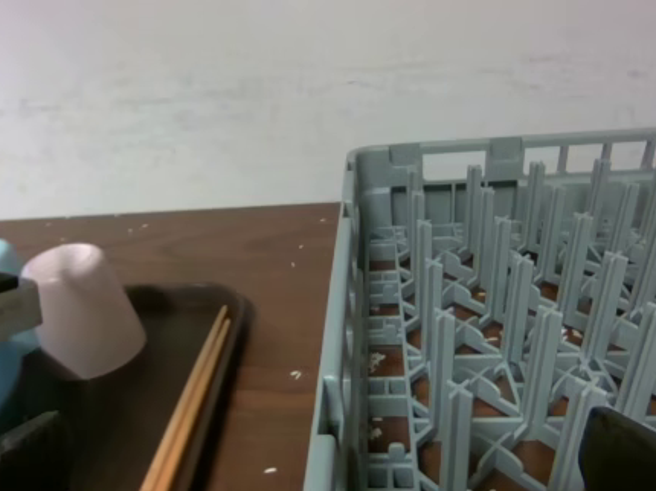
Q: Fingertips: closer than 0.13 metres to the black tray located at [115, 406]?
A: No.
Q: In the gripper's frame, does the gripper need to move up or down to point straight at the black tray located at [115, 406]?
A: Down.
